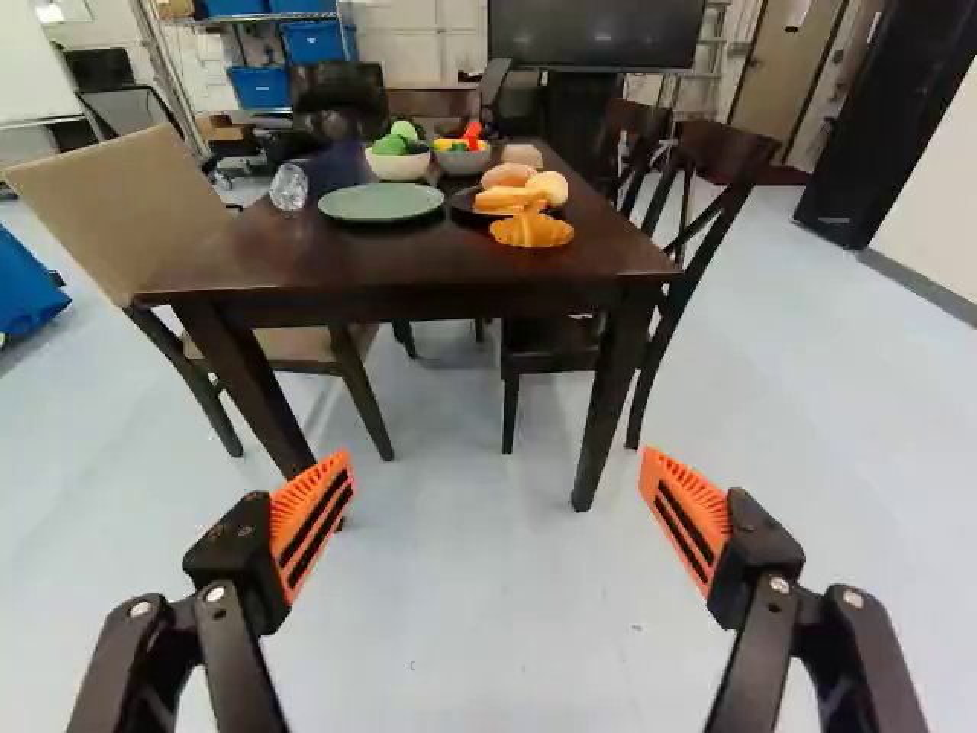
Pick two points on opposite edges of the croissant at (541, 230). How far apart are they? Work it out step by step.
Actual size: about 14.0 cm
Endpoints: (490, 230), (573, 230)
Size in the image = 573 - 490 = 83 px
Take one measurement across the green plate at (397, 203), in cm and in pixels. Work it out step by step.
Actual size: about 24.9 cm
Endpoints: (318, 203), (441, 203)
Size in the image = 441 - 318 = 123 px
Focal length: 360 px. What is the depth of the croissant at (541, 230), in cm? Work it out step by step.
Distance = focal length * actual size / size in the image = 360 * 14.0 / 83 = 60.7 cm
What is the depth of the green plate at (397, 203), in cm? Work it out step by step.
Distance = focal length * actual size / size in the image = 360 * 24.9 / 123 = 72.9 cm
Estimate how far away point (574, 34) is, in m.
2.781
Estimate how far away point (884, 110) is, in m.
2.258
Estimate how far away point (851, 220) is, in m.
2.634
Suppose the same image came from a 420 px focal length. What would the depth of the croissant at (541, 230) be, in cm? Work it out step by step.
Distance = focal length * actual size / size in the image = 420 * 14.0 / 83 = 70.8 cm
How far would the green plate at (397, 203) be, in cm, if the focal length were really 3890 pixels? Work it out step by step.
Distance = focal length * actual size / size in the image = 3890 * 24.9 / 123 = 787.5 cm
